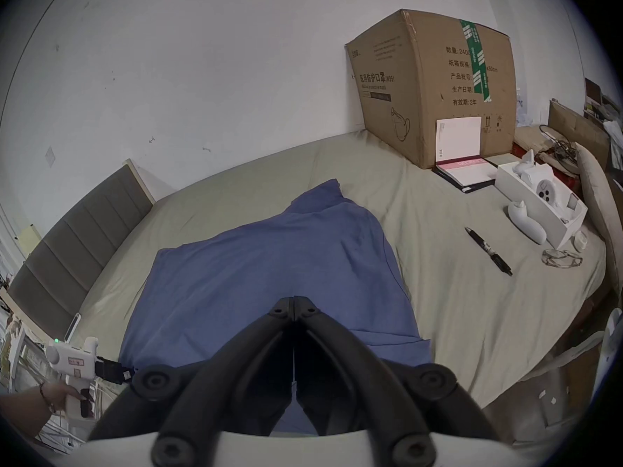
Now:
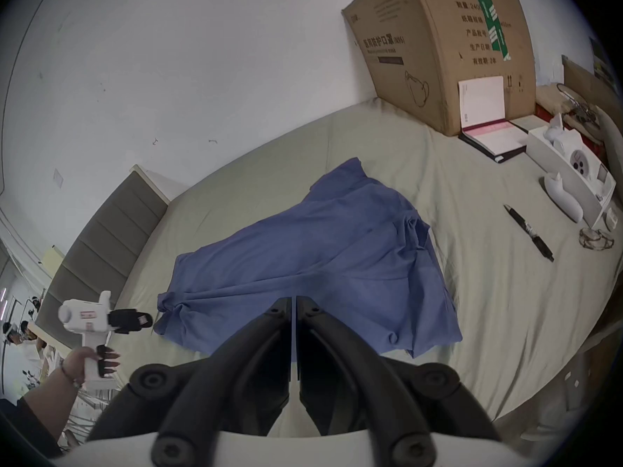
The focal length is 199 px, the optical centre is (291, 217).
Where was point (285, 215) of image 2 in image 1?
[266, 224]
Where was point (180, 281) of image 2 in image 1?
[159, 273]
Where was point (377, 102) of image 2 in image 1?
[364, 133]
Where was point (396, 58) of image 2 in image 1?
[385, 95]
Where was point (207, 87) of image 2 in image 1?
[210, 97]
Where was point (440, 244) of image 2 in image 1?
[401, 258]
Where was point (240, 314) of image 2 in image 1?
[215, 305]
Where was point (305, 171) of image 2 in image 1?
[289, 188]
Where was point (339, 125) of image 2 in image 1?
[325, 151]
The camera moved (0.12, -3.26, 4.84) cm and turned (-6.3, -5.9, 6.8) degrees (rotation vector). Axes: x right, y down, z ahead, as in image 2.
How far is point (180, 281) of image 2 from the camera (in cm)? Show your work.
In image 1: (159, 273)
Lens distortion: too large to triangulate
Estimated depth ≈ 52.1 cm
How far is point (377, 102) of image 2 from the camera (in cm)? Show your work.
In image 1: (364, 133)
Lens distortion: too large to triangulate
Estimated depth ≈ 79.9 cm
